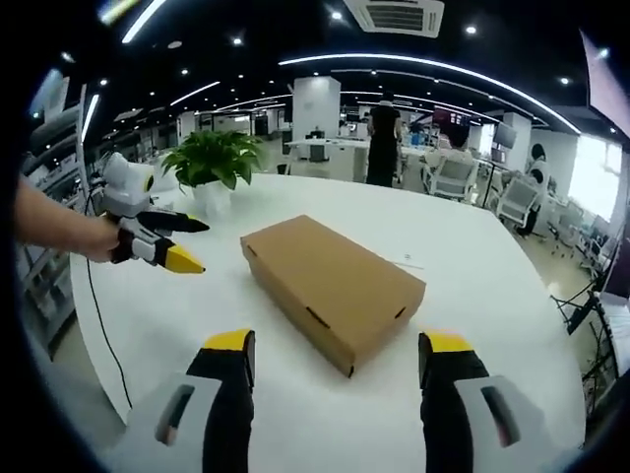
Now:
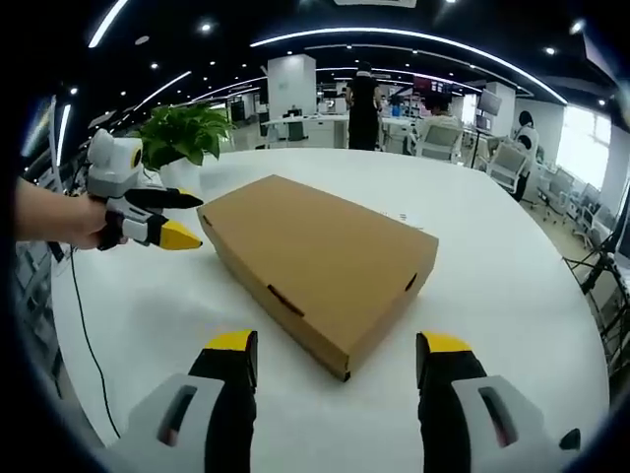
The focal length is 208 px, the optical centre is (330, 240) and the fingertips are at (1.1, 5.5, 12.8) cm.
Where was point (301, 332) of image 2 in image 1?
[314, 332]
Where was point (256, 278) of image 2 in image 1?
[288, 292]
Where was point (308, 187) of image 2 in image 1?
[330, 230]
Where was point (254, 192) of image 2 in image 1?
[288, 230]
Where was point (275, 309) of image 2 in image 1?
[296, 313]
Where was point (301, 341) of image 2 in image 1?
[313, 340]
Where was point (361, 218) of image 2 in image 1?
[368, 261]
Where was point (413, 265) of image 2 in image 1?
[403, 301]
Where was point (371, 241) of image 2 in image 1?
[376, 283]
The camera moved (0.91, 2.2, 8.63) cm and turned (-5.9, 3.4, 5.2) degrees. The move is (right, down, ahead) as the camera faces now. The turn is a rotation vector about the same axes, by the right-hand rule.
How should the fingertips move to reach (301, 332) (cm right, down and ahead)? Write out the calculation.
Match in image 1: (314, 332)
Lens distortion: too large to triangulate
Estimated depth ≈ 15.1 cm
Right of the camera ≈ -2.3 cm
Down from the camera ≈ 7.2 cm
Offset = (right, down, depth) - fingertips = (-2.3, 7.2, 15.1) - (1.1, 5.5, 12.8) = (-3.4, 1.7, 2.3) cm
Between the fingers? no
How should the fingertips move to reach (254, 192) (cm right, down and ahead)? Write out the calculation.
Match in image 1: (288, 230)
Lens distortion: too large to triangulate
Estimated depth ≈ 29.1 cm
Right of the camera ≈ -11.5 cm
Down from the camera ≈ -7.2 cm
Offset = (right, down, depth) - fingertips = (-11.5, -7.2, 29.1) - (1.1, 5.5, 12.8) = (-12.6, -12.7, 16.3) cm
Between the fingers? no
